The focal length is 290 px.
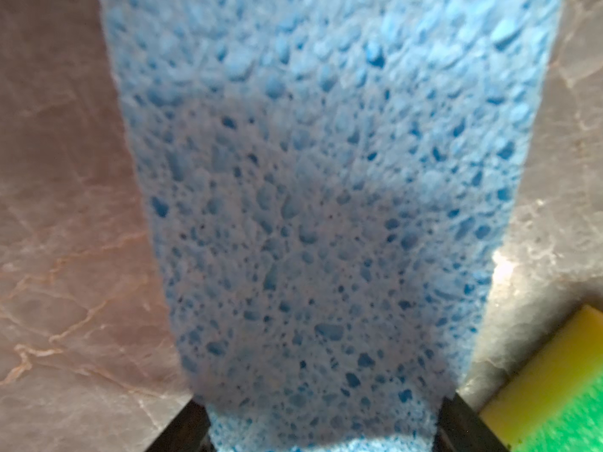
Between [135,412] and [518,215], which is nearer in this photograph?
[518,215]

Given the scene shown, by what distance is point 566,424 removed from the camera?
7.1 centimetres

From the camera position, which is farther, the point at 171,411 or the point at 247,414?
the point at 171,411

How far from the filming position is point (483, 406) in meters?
0.093

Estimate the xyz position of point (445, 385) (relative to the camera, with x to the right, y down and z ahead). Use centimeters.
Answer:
(3.8, 3.9, 7.3)

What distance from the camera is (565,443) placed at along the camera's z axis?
72 millimetres

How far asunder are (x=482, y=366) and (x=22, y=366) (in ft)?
0.485

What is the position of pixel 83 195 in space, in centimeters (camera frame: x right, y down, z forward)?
(-5.4, -0.7, 7.7)

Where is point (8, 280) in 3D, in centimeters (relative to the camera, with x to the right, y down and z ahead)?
(-8.2, 1.4, 8.8)

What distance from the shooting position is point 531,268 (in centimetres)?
7.4

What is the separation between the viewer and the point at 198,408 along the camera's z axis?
81 millimetres

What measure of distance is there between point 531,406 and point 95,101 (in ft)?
0.445

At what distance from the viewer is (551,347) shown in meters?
0.080

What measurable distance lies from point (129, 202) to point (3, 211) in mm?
34

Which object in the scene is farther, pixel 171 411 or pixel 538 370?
pixel 171 411

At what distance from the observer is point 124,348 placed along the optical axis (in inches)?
3.74

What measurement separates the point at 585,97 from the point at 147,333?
12.8cm

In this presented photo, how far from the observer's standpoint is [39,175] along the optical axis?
76mm

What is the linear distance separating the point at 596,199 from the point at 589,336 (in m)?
0.035

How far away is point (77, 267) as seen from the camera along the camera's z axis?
85mm

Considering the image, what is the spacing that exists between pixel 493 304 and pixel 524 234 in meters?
0.021
